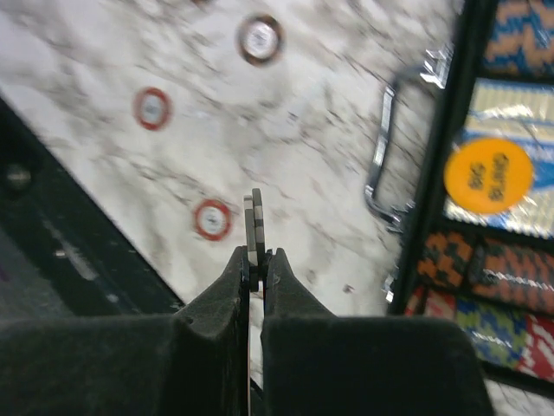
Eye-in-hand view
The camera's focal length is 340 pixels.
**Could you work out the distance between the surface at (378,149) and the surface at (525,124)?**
~0.094 m

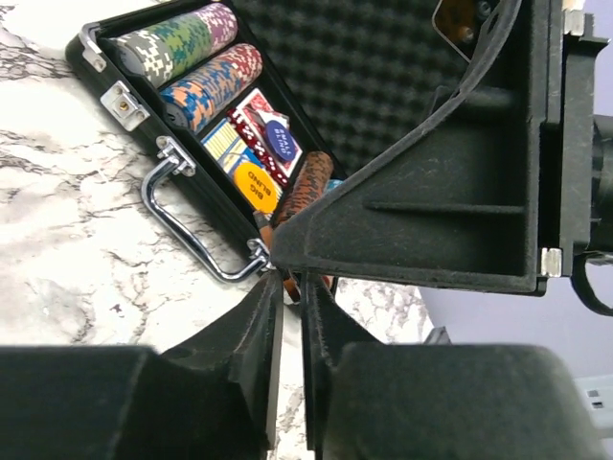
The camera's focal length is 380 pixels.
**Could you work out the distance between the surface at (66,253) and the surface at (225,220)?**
~0.119 m

